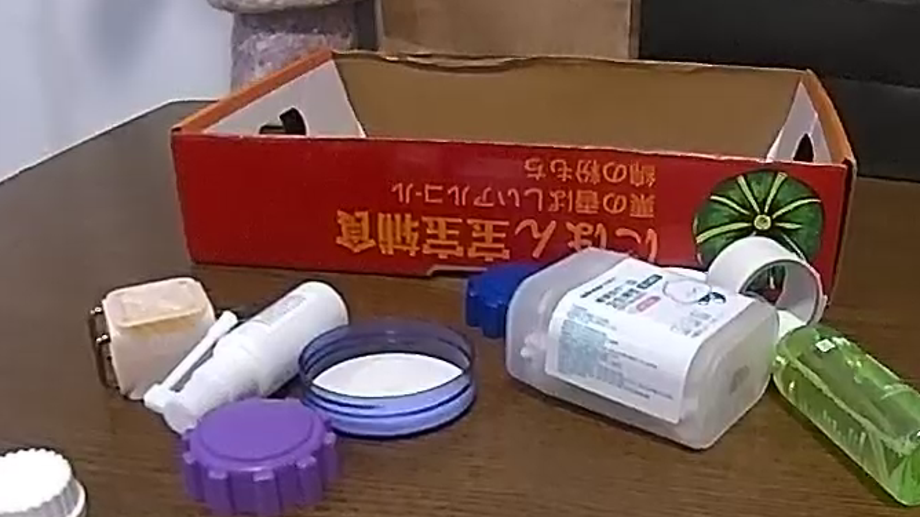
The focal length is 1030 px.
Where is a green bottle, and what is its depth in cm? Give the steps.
Position in the image: (850, 394)
Opposite edges: (836, 445), (898, 376)
Size in pixels = sqrt((898 - 836)^2 + (445 - 376)^2) = 93 px
True size ≈ 3.2 cm
Depth = focal length * true size / size in pixels = 1030 * 3.2 / 93 = 35.4 cm
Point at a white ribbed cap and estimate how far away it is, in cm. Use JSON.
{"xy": [24, 499], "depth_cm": 29.7}
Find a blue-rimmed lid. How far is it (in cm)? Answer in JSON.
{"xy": [383, 382], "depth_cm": 39.9}
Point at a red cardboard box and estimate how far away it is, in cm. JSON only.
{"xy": [345, 164], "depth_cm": 47.9}
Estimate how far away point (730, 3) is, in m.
0.666
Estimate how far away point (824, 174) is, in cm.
44.8
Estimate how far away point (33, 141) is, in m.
0.983
